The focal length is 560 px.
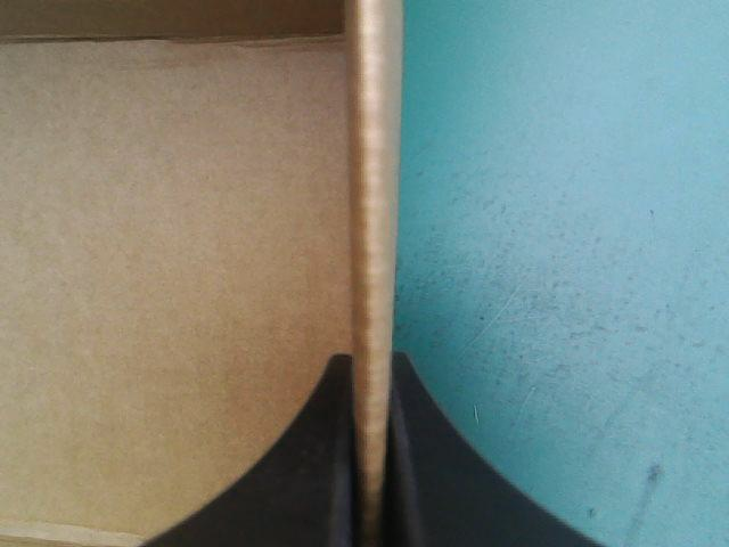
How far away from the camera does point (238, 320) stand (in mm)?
182

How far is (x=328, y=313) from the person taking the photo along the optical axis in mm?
179

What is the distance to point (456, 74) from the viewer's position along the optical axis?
1.300 feet

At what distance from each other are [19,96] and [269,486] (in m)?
0.17

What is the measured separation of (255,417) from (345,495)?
4.74 inches

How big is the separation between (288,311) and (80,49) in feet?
0.34

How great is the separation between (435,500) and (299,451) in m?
0.02

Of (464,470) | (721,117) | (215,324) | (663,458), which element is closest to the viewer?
(464,470)

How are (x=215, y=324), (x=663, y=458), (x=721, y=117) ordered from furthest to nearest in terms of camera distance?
(x=721, y=117), (x=663, y=458), (x=215, y=324)

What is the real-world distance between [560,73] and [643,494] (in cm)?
25.8

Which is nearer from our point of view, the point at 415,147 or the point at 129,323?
the point at 129,323

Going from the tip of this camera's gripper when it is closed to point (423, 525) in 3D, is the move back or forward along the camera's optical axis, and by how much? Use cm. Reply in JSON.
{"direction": "back", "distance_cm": 5.9}

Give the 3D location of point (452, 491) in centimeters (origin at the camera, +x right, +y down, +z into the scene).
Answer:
(1.1, 3.1, 7.1)

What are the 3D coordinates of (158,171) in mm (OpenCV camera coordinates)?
(-65, -24, 179)

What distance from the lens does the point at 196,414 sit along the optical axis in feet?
0.61

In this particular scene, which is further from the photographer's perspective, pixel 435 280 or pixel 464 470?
pixel 435 280

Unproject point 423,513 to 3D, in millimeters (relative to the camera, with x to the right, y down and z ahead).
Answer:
(7, 31, 66)

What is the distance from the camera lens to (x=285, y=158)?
0.574ft

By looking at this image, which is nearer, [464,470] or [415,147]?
[464,470]

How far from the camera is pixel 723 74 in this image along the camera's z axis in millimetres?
352

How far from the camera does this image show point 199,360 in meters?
0.18

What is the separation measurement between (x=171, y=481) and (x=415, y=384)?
0.412 feet

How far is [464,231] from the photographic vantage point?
36.4 cm

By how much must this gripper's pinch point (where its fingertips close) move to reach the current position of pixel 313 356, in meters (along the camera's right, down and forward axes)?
(-0.017, 0.003, 0.059)

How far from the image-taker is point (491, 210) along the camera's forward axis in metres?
0.36

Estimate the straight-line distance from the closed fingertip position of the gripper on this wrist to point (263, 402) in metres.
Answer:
0.07

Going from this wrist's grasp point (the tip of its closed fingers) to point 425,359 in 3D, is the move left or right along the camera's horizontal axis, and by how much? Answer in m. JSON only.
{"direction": "right", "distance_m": 0.037}
